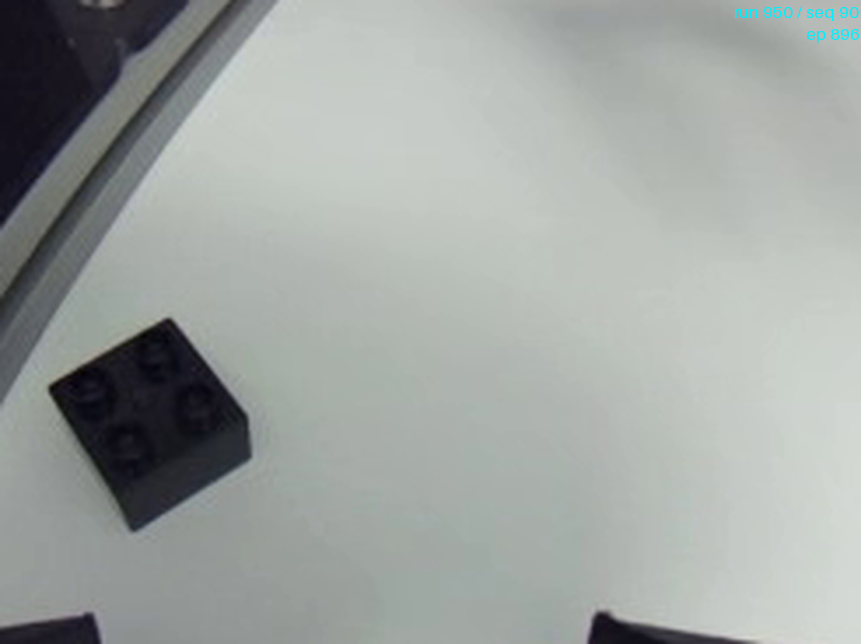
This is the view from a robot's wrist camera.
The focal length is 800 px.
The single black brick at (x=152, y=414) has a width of 3.1 cm.
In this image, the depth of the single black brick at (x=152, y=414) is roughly 16.1 cm.
